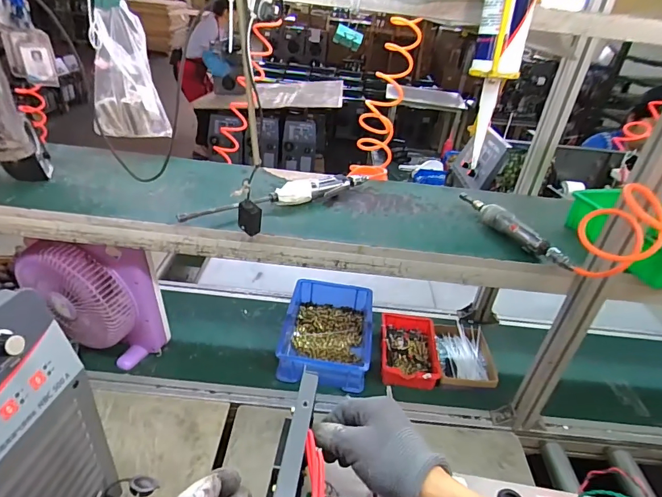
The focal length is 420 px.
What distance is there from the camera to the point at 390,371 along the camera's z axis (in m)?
0.954

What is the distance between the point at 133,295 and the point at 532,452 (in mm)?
922

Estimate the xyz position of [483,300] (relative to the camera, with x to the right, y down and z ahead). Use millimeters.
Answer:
(430, 147, 1178)

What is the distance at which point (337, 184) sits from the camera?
851mm

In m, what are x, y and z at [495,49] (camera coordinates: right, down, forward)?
(0.169, -0.205, 0.429)

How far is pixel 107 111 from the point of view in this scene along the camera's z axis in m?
0.936

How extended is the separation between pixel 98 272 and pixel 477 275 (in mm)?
726

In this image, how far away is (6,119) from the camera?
1.531 ft

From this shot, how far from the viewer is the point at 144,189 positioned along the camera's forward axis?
0.807 metres

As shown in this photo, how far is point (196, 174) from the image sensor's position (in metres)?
0.835

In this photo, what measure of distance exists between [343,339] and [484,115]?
717mm

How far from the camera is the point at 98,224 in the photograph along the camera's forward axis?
726mm

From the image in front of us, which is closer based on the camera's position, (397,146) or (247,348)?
(247,348)

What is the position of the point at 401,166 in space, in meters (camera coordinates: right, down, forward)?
(0.363, -0.421, 2.153)

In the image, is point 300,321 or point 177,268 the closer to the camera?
point 300,321

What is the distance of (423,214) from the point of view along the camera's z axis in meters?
0.845

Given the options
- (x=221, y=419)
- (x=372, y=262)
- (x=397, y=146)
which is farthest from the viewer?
(x=397, y=146)

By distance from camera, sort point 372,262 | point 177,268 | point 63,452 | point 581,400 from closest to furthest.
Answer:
1. point 63,452
2. point 372,262
3. point 581,400
4. point 177,268

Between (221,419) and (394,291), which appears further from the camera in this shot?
(394,291)

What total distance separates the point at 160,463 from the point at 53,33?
1224mm

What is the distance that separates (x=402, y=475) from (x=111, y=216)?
63.8 cm

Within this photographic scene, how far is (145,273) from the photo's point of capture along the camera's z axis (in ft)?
2.765

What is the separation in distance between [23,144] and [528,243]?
2.482 feet
